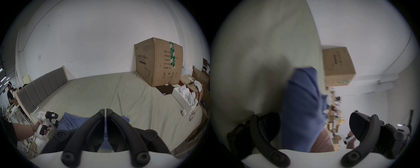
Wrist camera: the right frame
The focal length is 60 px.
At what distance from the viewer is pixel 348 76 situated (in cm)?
85.6

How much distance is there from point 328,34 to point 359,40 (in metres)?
0.597

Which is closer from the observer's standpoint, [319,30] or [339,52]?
[319,30]

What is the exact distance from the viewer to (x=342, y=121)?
8.142ft

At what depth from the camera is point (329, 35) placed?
30.88 inches

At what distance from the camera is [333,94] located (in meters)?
1.831

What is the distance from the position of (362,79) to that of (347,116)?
2.197 m

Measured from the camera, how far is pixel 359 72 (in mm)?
1752

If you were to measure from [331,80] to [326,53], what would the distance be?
0.502m

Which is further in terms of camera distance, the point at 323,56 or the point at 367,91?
the point at 367,91

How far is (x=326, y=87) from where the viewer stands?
1356mm

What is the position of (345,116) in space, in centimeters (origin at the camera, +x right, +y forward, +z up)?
(168.4, 293.6, -182.9)

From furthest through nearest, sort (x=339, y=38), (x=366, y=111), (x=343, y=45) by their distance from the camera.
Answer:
(x=366, y=111) → (x=343, y=45) → (x=339, y=38)

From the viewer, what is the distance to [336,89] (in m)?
3.004

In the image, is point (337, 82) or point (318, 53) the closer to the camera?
point (318, 53)

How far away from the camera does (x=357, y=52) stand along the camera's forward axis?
102.6 centimetres

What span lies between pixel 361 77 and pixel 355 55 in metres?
1.391

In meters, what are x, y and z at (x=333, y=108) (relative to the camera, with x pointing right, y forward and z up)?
(0.573, 1.813, -0.746)

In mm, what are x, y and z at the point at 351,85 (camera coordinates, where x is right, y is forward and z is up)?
(1726, 2603, -36)

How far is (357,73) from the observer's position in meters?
1.847

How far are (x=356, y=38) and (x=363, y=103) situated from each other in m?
3.615

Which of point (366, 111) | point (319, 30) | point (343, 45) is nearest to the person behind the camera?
point (319, 30)

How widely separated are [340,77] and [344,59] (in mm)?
320
